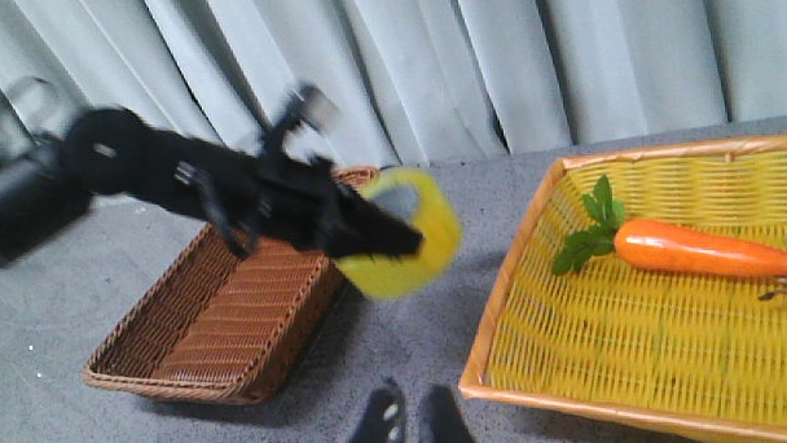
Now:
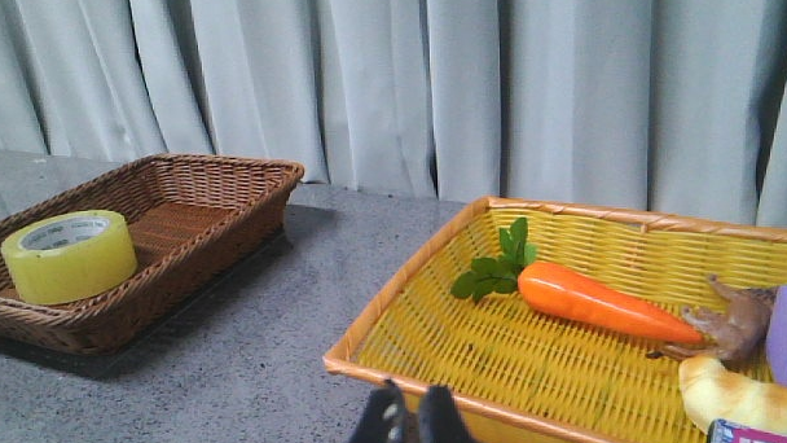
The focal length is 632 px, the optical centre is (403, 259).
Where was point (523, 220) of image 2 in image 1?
[604, 179]
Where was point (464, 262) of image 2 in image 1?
[556, 236]
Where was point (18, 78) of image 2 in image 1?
hidden
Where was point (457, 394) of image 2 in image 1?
[589, 404]
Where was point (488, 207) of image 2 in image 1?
[565, 170]
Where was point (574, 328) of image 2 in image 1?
[680, 278]
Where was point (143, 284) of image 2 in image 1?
[281, 337]
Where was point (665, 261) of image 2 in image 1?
[758, 184]
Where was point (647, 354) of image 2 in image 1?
[760, 295]
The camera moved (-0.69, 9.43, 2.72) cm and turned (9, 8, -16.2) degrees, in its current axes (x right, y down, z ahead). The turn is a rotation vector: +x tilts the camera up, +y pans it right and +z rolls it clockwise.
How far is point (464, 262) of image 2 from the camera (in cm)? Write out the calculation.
Match in image 1: (556, 236)
Lens distortion: small
With the camera's turn undone = (556, 236) rotated by (-9, -8, 16.2) degrees = (454, 365)
Disparity in y = 365 - 262 = 103 px
Pixels from centre = 365 - 259 = 106 px
Depth = (focal length × move down - pixels from centre × move ahead) / disparity = (632 × 9.43 - 106 × 2.72) / 103 = (5959.76 - 288.32) / 103 = 5671.44 / 103 = 55.1 cm
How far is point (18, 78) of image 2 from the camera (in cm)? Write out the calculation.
Match in image 1: hidden, so can't triangulate
Estimated depth ≈ 102.7 cm
